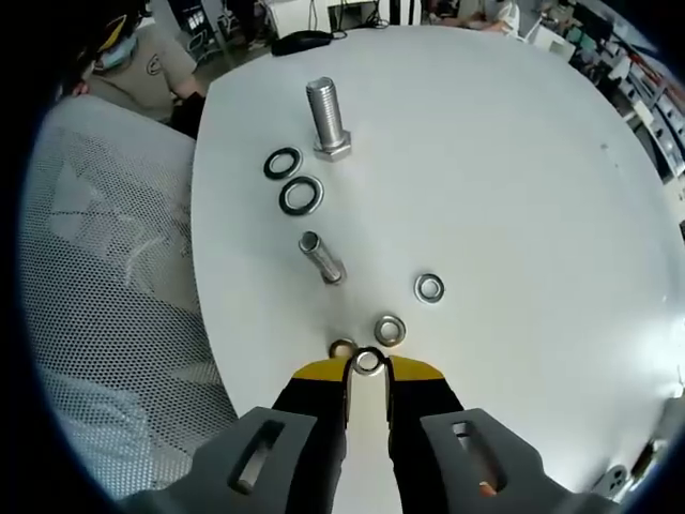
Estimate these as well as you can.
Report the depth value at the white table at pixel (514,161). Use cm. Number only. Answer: 16.6
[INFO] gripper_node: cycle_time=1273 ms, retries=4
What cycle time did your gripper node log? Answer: The logged cycle time was 1273 ms.
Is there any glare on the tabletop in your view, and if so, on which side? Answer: Yes, on the right side
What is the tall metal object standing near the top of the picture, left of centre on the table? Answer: It is a silver bolt with a hex head.
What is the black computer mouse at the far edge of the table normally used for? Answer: Moving a computer's pointer
